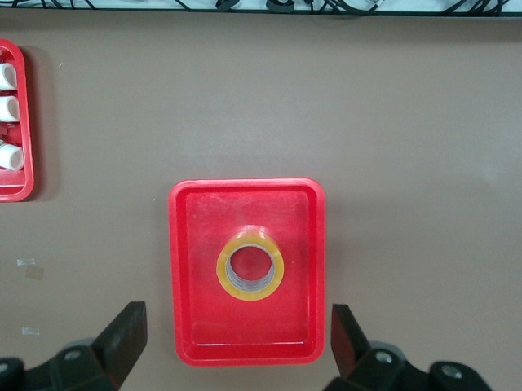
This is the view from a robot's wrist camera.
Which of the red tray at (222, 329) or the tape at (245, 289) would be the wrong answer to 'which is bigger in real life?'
The tape
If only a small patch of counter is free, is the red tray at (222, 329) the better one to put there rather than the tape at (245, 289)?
No
